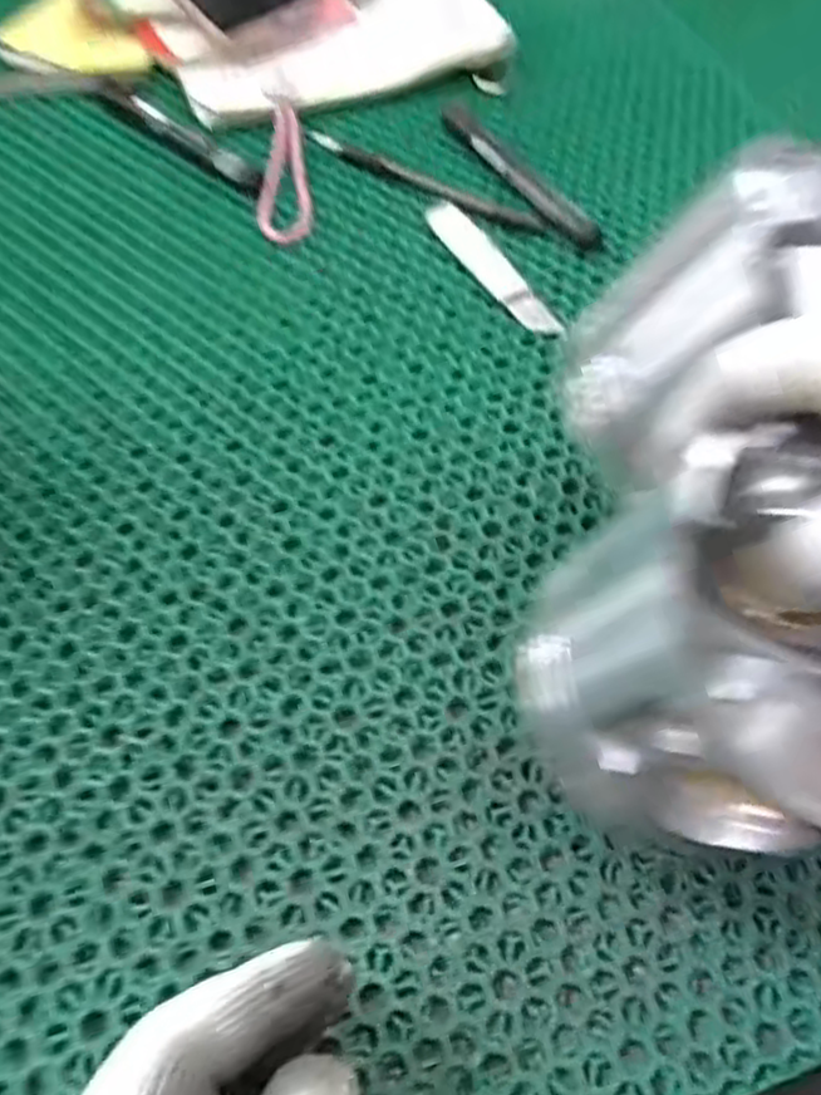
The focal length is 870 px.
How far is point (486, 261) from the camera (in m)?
0.456
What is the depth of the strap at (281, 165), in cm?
49.7
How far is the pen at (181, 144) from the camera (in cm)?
51.1
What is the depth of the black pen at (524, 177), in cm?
49.6
